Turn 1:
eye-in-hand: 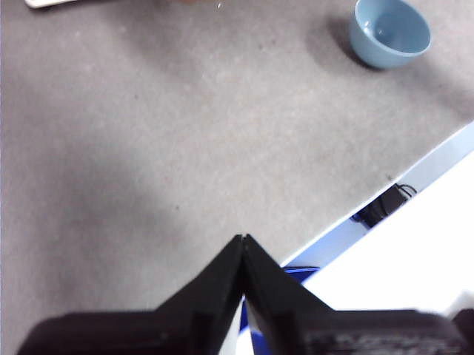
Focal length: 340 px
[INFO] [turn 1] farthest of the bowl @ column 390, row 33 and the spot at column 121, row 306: the bowl @ column 390, row 33
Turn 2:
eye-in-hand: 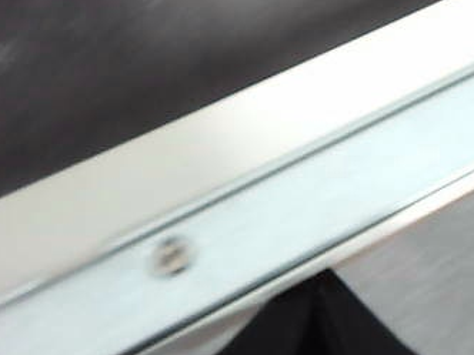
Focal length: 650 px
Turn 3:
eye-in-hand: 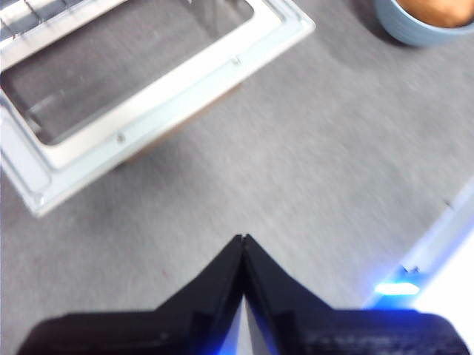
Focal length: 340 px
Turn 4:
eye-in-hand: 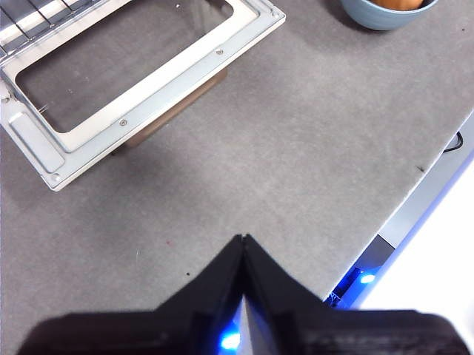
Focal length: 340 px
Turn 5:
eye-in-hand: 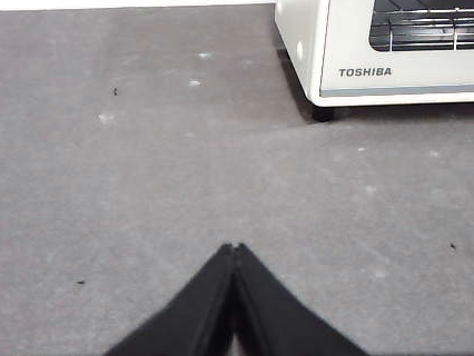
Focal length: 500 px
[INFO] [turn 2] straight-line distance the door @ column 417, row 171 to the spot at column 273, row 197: 27 millimetres
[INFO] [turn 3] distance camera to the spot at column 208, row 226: 309 millimetres
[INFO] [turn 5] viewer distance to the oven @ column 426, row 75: 393 millimetres
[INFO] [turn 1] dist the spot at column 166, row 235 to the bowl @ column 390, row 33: 450 millimetres
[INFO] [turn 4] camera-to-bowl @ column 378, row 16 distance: 373 millimetres
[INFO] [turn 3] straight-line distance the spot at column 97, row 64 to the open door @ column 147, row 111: 104 millimetres
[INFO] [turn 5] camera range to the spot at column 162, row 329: 88 millimetres
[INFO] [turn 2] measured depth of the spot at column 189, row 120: 127 millimetres
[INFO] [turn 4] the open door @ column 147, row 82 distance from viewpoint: 331 millimetres
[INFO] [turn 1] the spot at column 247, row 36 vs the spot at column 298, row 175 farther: the spot at column 247, row 36
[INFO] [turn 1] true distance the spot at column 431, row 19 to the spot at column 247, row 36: 350 millimetres
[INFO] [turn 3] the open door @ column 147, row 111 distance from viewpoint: 282 millimetres
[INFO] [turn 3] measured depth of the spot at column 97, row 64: 338 millimetres
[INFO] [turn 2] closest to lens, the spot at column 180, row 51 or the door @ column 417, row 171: the door @ column 417, row 171
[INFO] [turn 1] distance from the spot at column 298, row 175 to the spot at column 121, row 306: 236 millimetres
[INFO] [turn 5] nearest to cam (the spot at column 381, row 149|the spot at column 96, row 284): the spot at column 96, row 284
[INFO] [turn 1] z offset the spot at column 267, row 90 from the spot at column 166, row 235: 104 millimetres
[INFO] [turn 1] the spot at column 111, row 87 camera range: 399 millimetres
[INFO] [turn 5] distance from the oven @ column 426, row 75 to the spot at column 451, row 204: 112 millimetres
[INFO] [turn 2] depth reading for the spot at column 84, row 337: 112 millimetres
